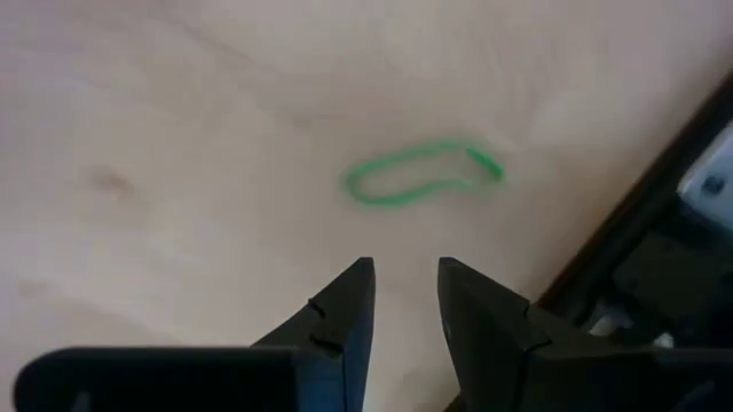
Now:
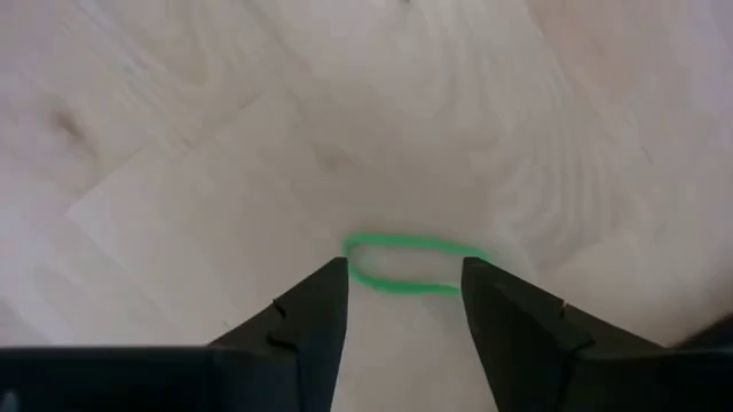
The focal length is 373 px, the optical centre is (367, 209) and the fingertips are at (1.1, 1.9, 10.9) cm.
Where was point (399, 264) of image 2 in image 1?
[395, 180]
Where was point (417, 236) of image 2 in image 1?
[400, 152]
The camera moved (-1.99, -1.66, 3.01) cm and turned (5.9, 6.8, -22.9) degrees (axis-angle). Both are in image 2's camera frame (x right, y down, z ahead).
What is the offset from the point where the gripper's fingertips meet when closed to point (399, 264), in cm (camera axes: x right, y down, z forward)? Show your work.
Match in image 1: (395, 180)
Lens distortion: small
Corrected for the turn = (395, 180) rotated by (-5.9, -6.8, 22.9) degrees = (353, 222)
Disparity in x = 353 - 399 = -46 px
Pixels from centre = 353 - 367 = -14 px
Depth = (focal length × move right - pixels from centre × move ahead) / disparity = (373 × (-1.99) - (-14) × 3.01) / (-46) = (-742.27 - (-42.14)) / (-46) = -700.13 / (-46) = 15.2 cm
Right of the camera = (x - centre x) × depth / focal length = (399 - 367) × 15.2 / 373 = 1.3 cm
Down from the camera = (y - centre y) × depth / focal length = (264 - 209) × 15.2 / 373 = 2.2 cm
Offset = (right, down, depth) - fingertips = (1.3, 2.2, 15.2) - (1.1, 1.9, 10.9) = (0.2, 0.3, 4.3) cm
If I closed now, would that point be between the fingertips? no
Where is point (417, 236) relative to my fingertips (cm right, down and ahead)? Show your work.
Match in image 1: (400, 152)
Lens distortion: small
Corrected for the turn = (400, 152) rotated by (-5.9, -6.8, 22.9) degrees = (368, 198)
Disparity in x = 368 - 417 = -49 px
Pixels from centre = 368 - 367 = 1 px
Depth = (focal length × move right - pixels from centre × move ahead) / disparity = (373 × (-1.99) - 1 × 3.01) / (-49) = (-742.27 - 3.01) / (-49) = -745.28 / (-49) = 15.2 cm
Right of the camera = (x - centre x) × depth / focal length = (417 - 367) × 15.2 / 373 = 2.0 cm
Down from the camera = (y - centre y) × depth / focal length = (236 - 209) × 15.2 / 373 = 1.1 cm
Offset = (right, down, depth) - fingertips = (2.0, 1.1, 15.2) - (1.1, 1.9, 10.9) = (0.9, -0.8, 4.3) cm
If I closed now, would that point be between the fingertips? no
